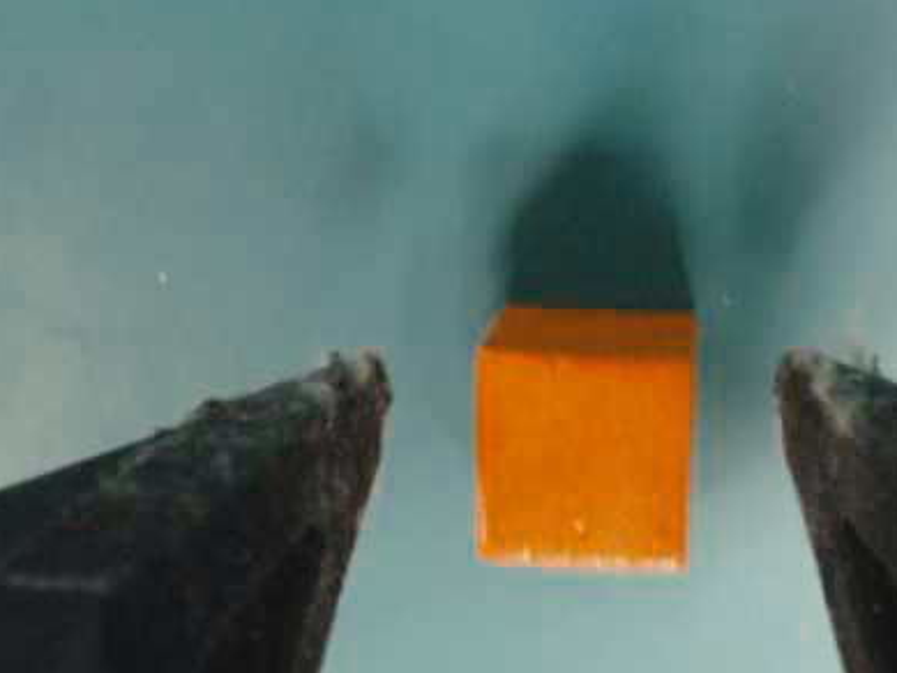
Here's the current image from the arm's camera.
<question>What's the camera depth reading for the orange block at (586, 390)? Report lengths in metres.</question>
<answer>0.166 meters</answer>
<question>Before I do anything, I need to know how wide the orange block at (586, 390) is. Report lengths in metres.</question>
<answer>0.024 meters</answer>
